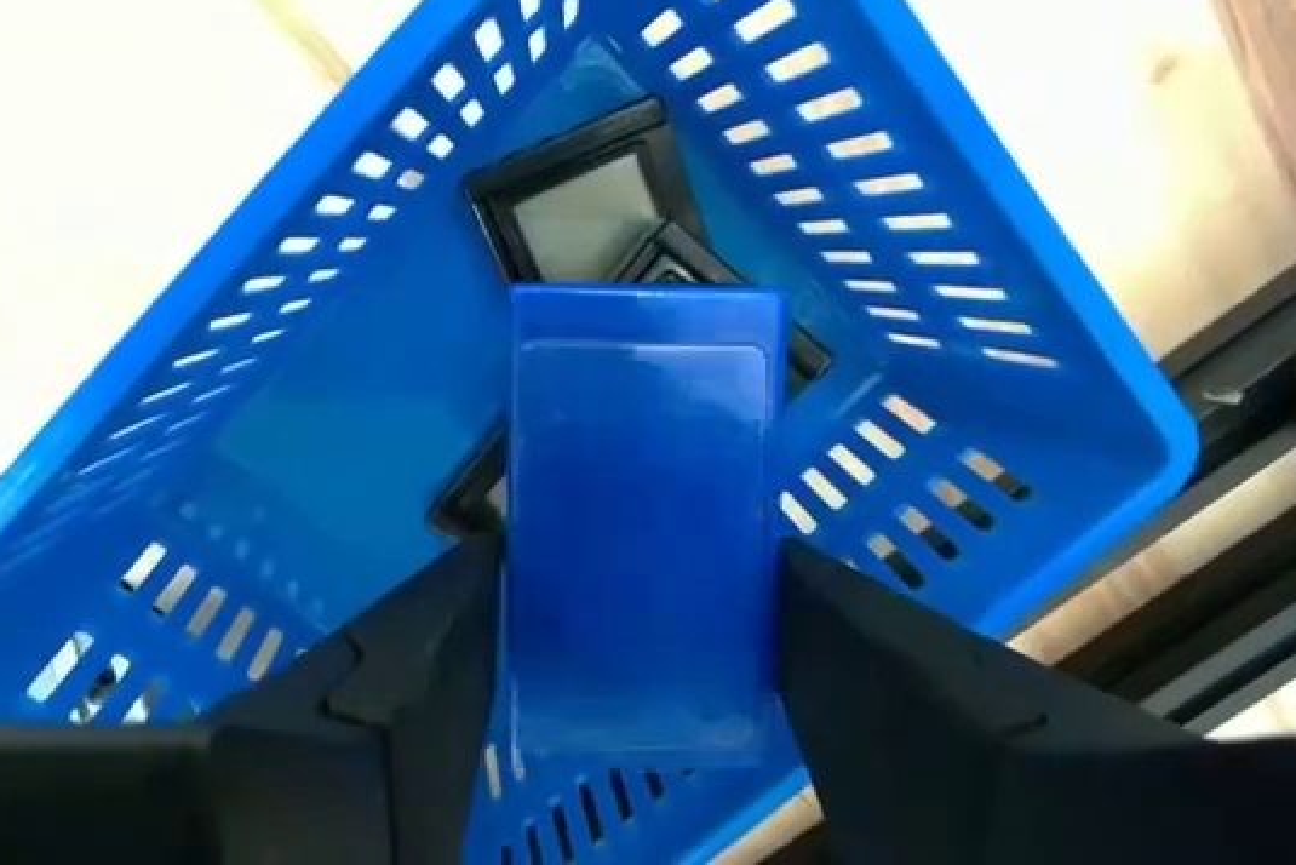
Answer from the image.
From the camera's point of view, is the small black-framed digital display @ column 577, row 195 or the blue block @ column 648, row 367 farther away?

small black-framed digital display

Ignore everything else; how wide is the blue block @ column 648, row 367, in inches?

1.3

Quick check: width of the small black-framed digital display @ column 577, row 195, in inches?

1.0

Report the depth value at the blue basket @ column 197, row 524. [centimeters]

15.5

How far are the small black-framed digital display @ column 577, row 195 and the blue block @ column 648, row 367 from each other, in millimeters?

57

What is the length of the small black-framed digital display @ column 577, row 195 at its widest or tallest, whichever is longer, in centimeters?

3.7

